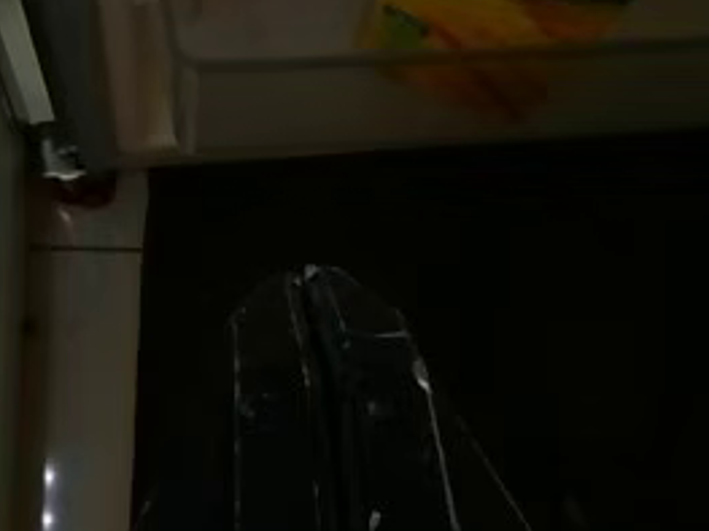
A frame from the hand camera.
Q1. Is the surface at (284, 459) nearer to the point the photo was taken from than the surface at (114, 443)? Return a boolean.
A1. True

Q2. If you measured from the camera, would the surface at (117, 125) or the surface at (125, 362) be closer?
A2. The surface at (117, 125)

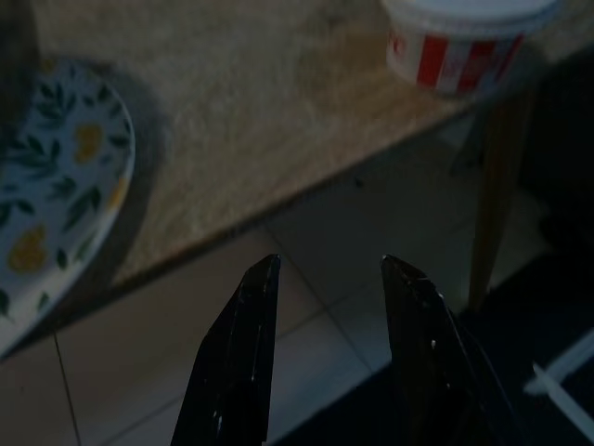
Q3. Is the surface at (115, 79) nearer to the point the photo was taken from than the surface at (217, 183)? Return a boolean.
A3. False

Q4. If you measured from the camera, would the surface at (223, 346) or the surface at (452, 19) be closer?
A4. The surface at (223, 346)

